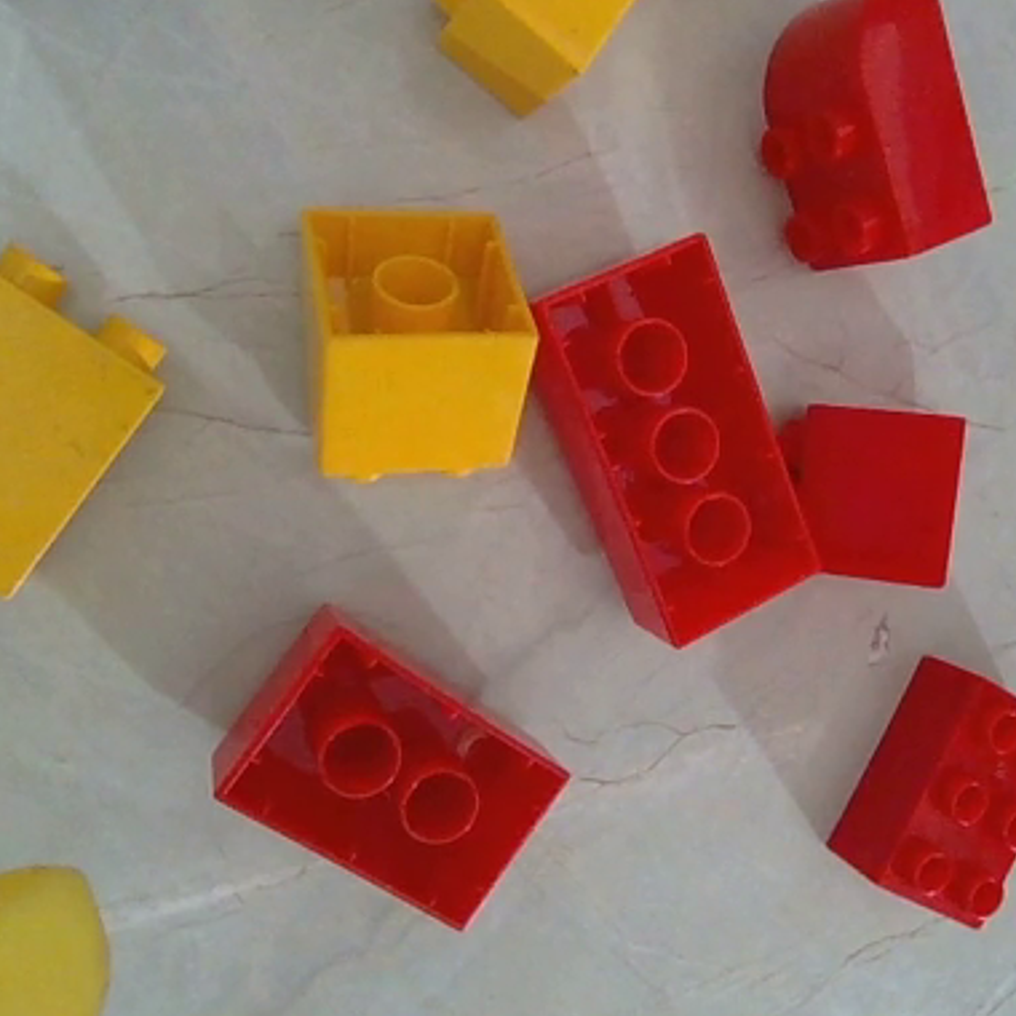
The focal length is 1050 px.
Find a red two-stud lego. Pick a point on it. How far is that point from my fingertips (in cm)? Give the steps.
Where the fingertips would meet: at (627, 922), depth ~ 9.3 cm
Red two-stud lego: at (351, 755), depth ~ 16.7 cm
Forward = object depth - fingertip depth = 16.7 - 9.3 = 7.4 cm
Right of the fingertips ~ -4.3 cm
Down from the fingertips ~ 0.2 cm
Distance = sqrt(forward**2 + right**2 + down**2) = sqrt(7.4**2 + (-4.3)**2 + 0.2**2) = 8.6 cm
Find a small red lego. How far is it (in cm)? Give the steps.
Location: (867, 140)
Opposite edges: (763, 139), (960, 90)
Apparent size = sqrt((960 - 763)**2 + (139 - 90)**2) = 203 px
True size ~ 3.5 cm
Depth = focal length * true size / apparent size = 1050 * 3.5 / 203 = 18.1 cm
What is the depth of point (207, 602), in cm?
17.4
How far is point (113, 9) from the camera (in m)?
0.157
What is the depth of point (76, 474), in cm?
15.0
